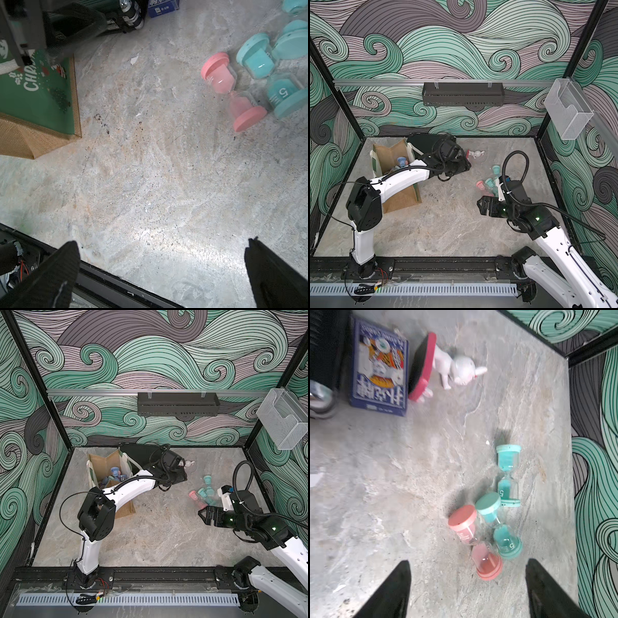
Input: Alignment to the blue card box at pixel (379, 365), two components please: lateral and vertical. (in m) Just the number. Count right and down as positive.
Output: [-0.104, -0.096]
Input: Tell me the distance from the viewpoint to the blue card box at pixel (379, 365). (in m) Just the number.
Output: 0.203
Input: Estimate the camera's range to the pink hourglass at pixel (475, 542). (in m) Just the number.
Output: 0.265
